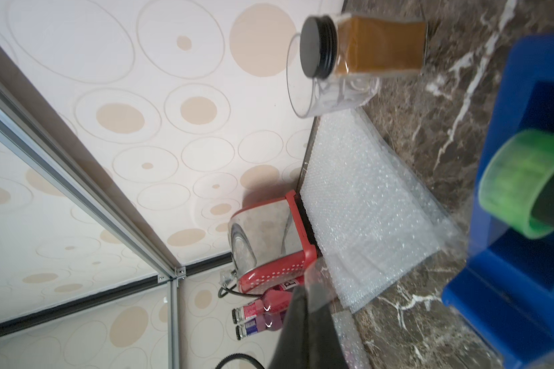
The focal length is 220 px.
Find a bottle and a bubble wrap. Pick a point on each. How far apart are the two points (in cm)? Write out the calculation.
Bottle: pixel (266, 322), depth ≈ 52.1 cm
Bubble wrap: pixel (379, 221), depth ≈ 29.7 cm
Offset across the image ≈ 33.1 cm
Depth offset = 52.1 − 29.7 = 22.4 cm
Distance = √(offset across the image² + depth offset²) = √(33.1² + 22.4²) = 40.0 cm
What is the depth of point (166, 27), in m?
0.285
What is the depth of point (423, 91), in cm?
21.0
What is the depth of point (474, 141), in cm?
17.5
